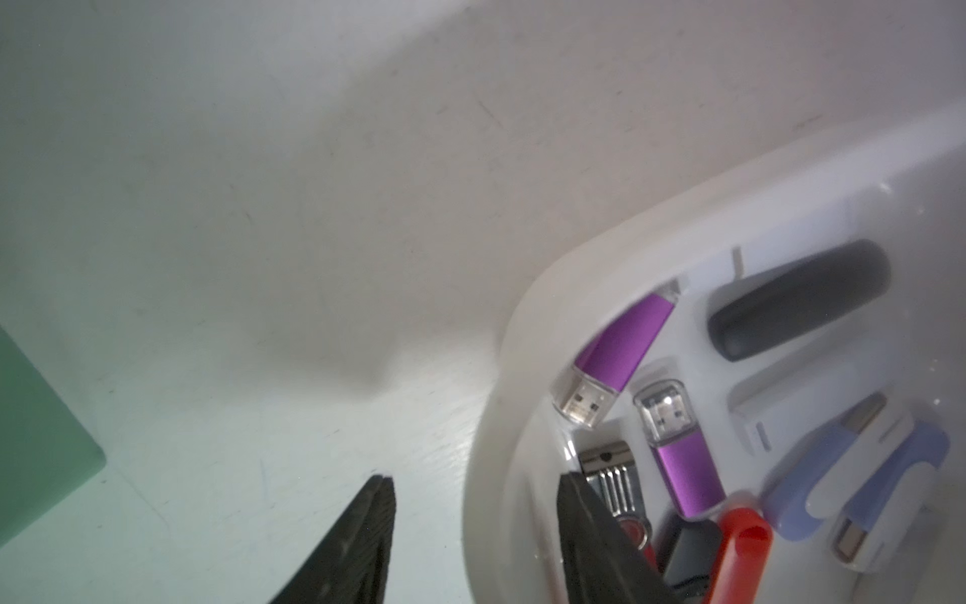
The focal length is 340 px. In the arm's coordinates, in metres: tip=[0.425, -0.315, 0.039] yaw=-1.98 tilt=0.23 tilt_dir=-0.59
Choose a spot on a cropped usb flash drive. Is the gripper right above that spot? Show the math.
Cropped usb flash drive: at (853, 445)
Going straight down, the gripper lands at: (476, 428)
Offset right in the picture ≈ 0.138 m
Offset up in the picture ≈ -0.008 m
Picture right, in the arm's axes = (cos(yaw), sin(yaw)) = (cos(-1.98), sin(-1.98)) = (-0.398, -0.917)
Picture up, in the arm's axes = (-sin(yaw), cos(yaw)) = (0.917, -0.398)
Move = offset right * picture right + offset up * picture up = 0.138 * (-0.398, -0.917) + (-0.008) * (0.917, -0.398) = (-0.062, -0.123) m
Target = tip + move = (0.425, -0.315) + (-0.062, -0.123) = (0.363, -0.438) m
Distance to move = sqrt((-0.062)^2 + (-0.123)^2) = 0.138 m
Lined up (within 0.02 m)? 0.138 >= 0.02, so no
